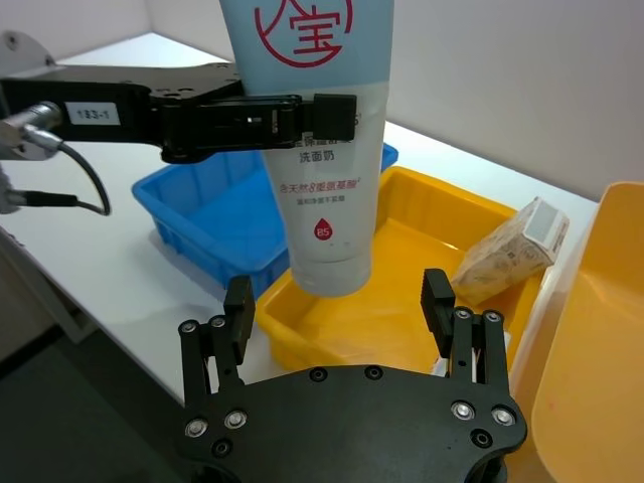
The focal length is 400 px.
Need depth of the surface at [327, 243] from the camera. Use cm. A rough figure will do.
21 centimeters.
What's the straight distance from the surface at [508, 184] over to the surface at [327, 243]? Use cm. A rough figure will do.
Straight line: 39 centimeters.
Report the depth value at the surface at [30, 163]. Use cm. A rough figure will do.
52 centimeters.
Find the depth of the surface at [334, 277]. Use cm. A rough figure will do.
Depth: 22 centimeters.
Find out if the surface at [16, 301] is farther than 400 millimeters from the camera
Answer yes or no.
yes
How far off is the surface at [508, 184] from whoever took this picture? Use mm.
About 508 millimeters from the camera.
